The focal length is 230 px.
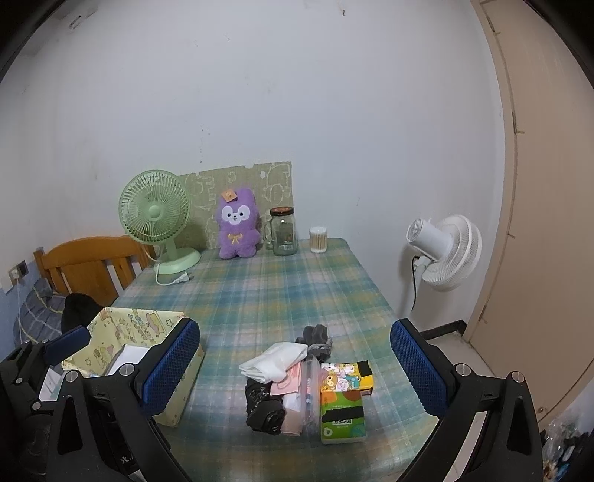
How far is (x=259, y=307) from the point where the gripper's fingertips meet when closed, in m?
0.360

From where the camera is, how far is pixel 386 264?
2.893ft

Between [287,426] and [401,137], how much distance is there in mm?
871

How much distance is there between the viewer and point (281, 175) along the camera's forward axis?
71.3 centimetres

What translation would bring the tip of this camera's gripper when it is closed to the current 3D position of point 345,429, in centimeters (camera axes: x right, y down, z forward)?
(5.6, 16.2, 7.2)

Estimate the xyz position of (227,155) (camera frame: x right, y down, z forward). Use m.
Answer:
(-0.218, -0.324, 0.667)

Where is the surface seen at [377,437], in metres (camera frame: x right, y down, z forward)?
(0.101, 0.224, 0.200)

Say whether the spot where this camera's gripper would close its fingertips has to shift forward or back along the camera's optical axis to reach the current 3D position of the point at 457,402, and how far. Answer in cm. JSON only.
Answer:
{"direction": "back", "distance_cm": 8.1}

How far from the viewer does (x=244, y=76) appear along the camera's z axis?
556 millimetres

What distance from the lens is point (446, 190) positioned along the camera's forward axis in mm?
767

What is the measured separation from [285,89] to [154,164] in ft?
1.668

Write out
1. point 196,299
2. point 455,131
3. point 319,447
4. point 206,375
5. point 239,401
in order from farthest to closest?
point 455,131 → point 196,299 → point 206,375 → point 239,401 → point 319,447

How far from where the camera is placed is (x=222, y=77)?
548 millimetres

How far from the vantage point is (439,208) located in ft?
2.618

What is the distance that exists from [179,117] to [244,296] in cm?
61.9

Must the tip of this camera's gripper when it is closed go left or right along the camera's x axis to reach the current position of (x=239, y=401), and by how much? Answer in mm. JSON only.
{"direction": "left", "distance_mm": 79}

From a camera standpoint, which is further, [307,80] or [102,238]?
[102,238]

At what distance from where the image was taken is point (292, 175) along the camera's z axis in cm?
71.6

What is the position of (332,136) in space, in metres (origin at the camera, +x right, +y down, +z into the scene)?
(0.121, -0.388, 0.669)

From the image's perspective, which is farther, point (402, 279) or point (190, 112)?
point (402, 279)

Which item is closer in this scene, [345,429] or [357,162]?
[345,429]

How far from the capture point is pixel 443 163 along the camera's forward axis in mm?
720

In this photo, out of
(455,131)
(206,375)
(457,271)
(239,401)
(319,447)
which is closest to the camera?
(319,447)

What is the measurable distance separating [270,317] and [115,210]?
2.504 feet

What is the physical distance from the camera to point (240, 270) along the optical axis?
0.624 metres

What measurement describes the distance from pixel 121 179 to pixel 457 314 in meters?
1.801

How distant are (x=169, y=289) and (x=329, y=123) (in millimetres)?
695
